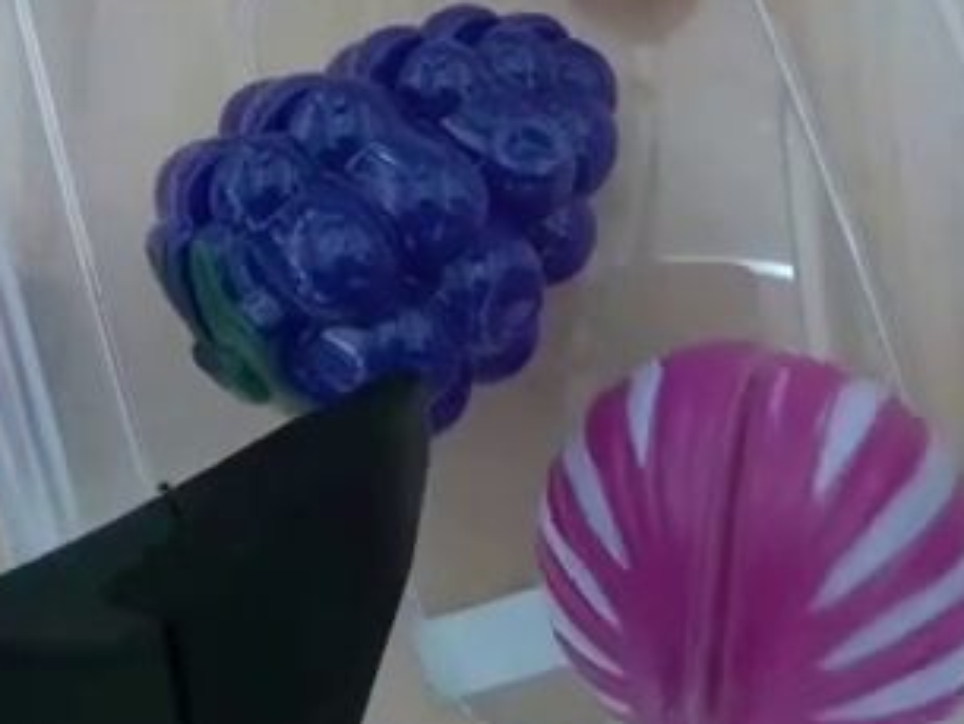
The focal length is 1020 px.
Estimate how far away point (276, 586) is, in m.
0.070
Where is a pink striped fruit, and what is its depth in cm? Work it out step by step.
Pixel: (766, 576)
Endpoints: (591, 407), (937, 722)
Size in pixels = sqrt((937 - 591)^2 + (722 - 407)^2) = 468 px
Real size ≈ 5.1 cm
Distance from the camera = focal length * real size / size in pixels = 1020 * 5.1 / 468 = 11.1 cm
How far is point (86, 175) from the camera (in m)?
0.162
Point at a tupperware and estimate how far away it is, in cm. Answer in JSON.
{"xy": [886, 207], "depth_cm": 15.5}
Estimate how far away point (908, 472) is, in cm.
10.9
